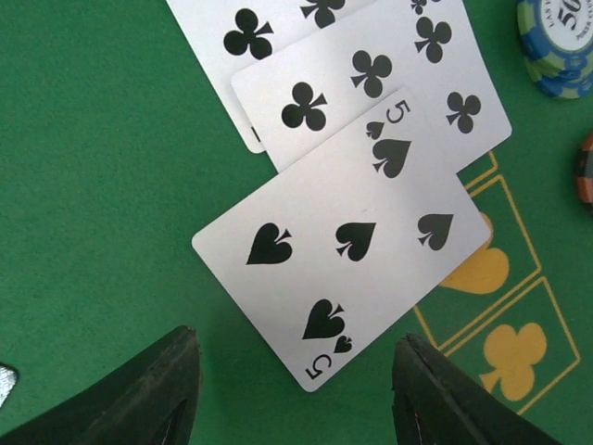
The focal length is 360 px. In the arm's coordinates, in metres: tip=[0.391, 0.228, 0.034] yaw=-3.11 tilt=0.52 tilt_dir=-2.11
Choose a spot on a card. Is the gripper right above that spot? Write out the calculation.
Card: at (330, 252)
Where the gripper would land: (284, 330)
Error right in the picture ≈ 0.014 m
Error up in the picture ≈ 0.025 m
Picture right, in the arm's axes = (cos(yaw), sin(yaw)) = (cos(-3.11), sin(-3.11)) = (-1.000, -0.032)
Picture up, in the arm's axes = (-sin(yaw), cos(yaw)) = (0.032, -1.000)
Move = error right × picture right + error up × picture up = 0.014 × (-1.000, -0.032) + 0.025 × (0.032, -1.000) = (-0.013, -0.025) m
New position = tip + move = (0.391, 0.228) + (-0.013, -0.025) = (0.378, 0.203) m
Distance to move = √((-0.013)² + (-0.025)²) = 0.028 m
Lined up (within 0.02 m)? 0.028 ≥ 0.02, so no
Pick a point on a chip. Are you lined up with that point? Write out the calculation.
Chip: at (554, 27)
Where the gripper would land: (284, 330)
Error right in the picture ≈ 0.091 m
Error up in the picture ≈ 0.101 m
Picture right, in the arm's axes = (cos(yaw), sin(yaw)) = (cos(-3.11), sin(-3.11)) = (-1.000, -0.032)
Picture up, in the arm's axes = (-sin(yaw), cos(yaw)) = (0.032, -1.000)
Move = error right × picture right + error up × picture up = 0.091 × (-1.000, -0.032) + 0.101 × (0.032, -1.000) = (-0.088, -0.104) m
New position = tip + move = (0.391, 0.228) + (-0.088, -0.104) = (0.303, 0.124) m
Distance to move = √((-0.088)² + (-0.104)²) = 0.136 m
Lined up (within 0.02 m)? 0.136 ≥ 0.02, so no
